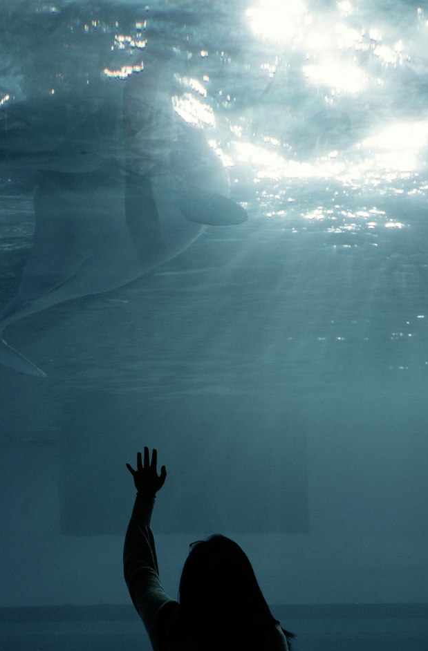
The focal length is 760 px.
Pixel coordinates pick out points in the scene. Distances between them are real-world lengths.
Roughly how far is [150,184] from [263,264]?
4.53 m

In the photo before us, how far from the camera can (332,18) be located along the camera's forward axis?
5949mm

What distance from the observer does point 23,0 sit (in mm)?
5387

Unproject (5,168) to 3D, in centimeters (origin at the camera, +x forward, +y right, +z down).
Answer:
(820, -225, -168)

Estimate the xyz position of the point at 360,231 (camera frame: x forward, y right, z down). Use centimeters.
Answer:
(1145, 214, -136)

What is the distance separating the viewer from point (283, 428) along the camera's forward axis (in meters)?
28.9

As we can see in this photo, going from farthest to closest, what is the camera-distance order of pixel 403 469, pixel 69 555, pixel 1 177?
pixel 403 469, pixel 69 555, pixel 1 177

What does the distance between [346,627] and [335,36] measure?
24661 mm

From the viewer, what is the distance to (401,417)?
34.0m

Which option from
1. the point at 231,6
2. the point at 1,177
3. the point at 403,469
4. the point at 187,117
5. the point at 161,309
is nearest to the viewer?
the point at 231,6

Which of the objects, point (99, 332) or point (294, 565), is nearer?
point (99, 332)

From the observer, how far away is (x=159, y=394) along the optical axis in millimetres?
25978

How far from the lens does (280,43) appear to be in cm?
618

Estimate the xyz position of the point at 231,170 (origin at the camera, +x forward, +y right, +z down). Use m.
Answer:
(8.64, 0.19, -1.72)

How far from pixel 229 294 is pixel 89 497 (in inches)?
542

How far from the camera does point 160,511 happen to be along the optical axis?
97.4ft

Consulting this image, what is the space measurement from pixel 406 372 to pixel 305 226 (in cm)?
1419

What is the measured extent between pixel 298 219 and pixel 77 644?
66.8 ft

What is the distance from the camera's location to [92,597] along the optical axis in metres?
28.0

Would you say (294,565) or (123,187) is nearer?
(123,187)

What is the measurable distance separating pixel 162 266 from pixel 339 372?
1321cm

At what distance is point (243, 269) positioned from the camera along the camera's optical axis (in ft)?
42.2
